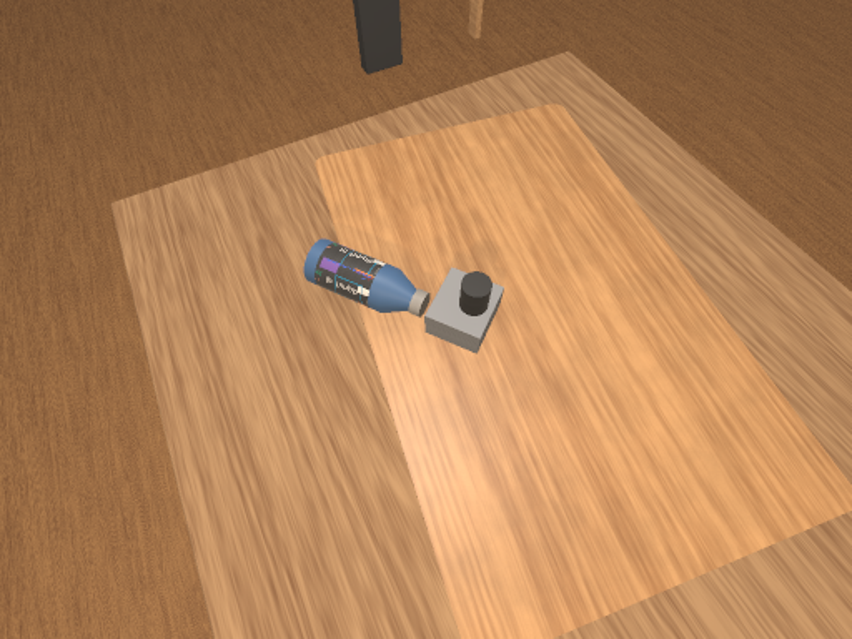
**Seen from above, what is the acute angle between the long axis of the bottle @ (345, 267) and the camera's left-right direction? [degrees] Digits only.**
26

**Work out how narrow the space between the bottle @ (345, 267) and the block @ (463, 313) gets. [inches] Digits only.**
0.3

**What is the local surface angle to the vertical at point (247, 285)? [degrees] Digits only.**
90

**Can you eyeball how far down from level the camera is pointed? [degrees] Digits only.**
61

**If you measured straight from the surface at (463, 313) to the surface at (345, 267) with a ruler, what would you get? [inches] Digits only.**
5.6

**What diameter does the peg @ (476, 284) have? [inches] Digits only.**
1.3

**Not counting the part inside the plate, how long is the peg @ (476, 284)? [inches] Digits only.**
1.5

